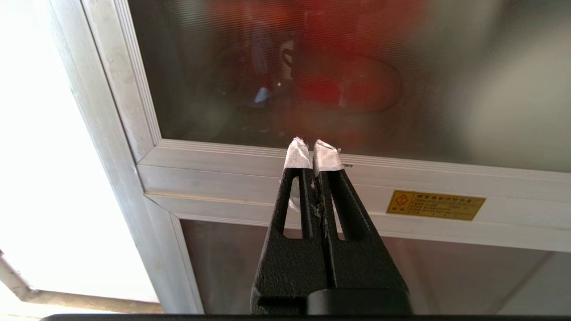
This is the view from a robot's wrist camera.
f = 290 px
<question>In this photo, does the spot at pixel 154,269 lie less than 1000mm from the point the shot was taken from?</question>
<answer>yep</answer>
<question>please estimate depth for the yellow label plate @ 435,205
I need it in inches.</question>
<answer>The depth is 12in.</answer>
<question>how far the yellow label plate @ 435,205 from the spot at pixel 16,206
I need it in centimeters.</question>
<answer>Around 92cm, point to point.</answer>
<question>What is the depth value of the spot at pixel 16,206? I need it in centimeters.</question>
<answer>Looks like 70cm.</answer>
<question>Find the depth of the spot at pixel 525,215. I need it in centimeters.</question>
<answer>Around 29cm.</answer>
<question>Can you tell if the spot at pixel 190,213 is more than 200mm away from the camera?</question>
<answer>yep</answer>
